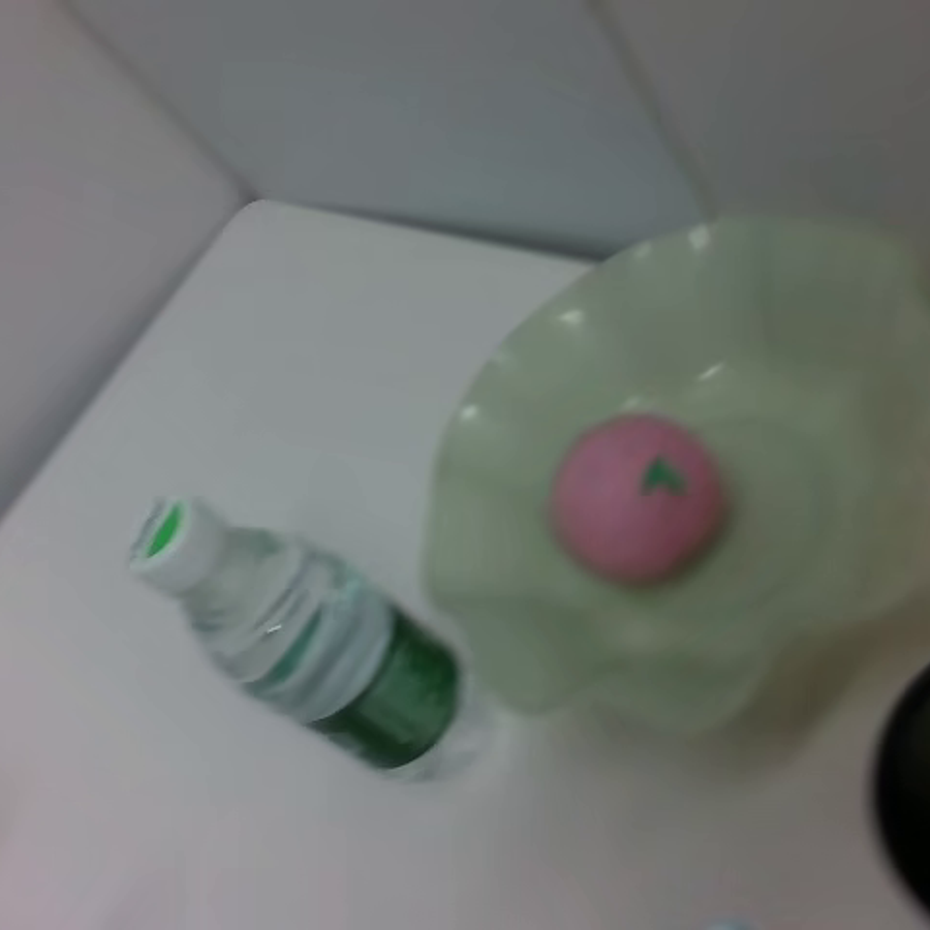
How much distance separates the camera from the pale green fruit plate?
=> 19.0 inches
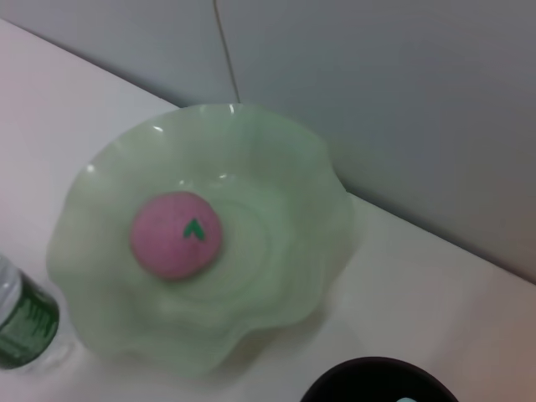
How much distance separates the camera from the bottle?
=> 13.4 inches
